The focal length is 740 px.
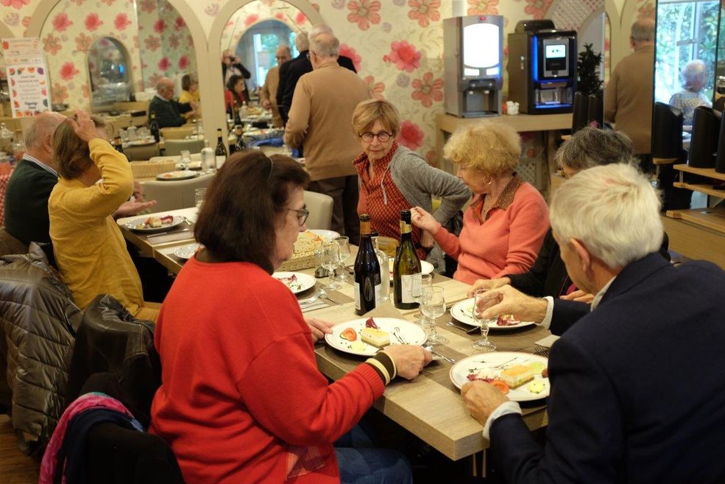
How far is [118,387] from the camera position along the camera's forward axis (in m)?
1.69

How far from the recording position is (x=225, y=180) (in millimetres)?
1639

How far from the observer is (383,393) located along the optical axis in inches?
69.7

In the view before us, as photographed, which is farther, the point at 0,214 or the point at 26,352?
the point at 0,214

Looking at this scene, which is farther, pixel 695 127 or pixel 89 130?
pixel 695 127

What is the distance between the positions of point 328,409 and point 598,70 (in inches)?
242

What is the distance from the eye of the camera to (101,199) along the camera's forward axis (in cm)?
287

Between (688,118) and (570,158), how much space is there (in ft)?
7.12

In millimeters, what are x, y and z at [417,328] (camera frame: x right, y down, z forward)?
(159, 249, 2132)

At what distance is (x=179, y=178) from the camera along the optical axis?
5.06m

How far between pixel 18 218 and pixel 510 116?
4.39 meters

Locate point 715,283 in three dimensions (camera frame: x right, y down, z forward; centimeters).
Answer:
(69, 8, 144)

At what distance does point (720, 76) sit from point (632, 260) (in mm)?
2830

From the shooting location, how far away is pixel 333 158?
505 cm

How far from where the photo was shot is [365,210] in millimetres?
3717

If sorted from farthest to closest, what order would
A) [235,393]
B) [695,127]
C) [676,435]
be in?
1. [695,127]
2. [235,393]
3. [676,435]

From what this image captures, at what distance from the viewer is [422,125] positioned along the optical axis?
22.4ft

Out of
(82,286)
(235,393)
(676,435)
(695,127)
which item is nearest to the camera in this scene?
(676,435)

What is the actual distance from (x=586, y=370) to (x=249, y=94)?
18.3 ft

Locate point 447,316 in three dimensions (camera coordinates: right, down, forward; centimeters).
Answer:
(26, 23, 231)

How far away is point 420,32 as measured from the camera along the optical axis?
6.61 metres

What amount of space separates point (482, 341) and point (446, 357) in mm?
126

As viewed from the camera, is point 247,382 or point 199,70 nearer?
point 247,382
